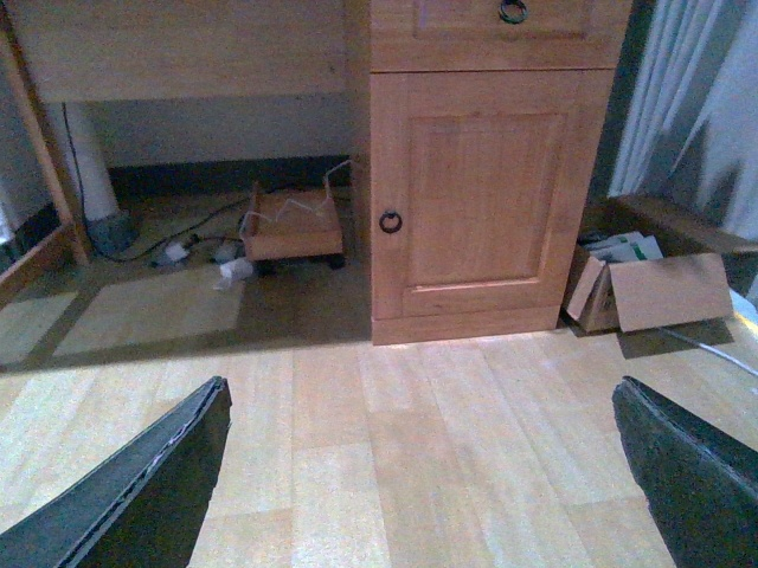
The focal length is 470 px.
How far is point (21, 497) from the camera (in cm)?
69.8
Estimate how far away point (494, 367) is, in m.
0.939
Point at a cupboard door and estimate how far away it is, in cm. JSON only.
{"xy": [480, 191], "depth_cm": 86.4}
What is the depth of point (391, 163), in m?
0.821
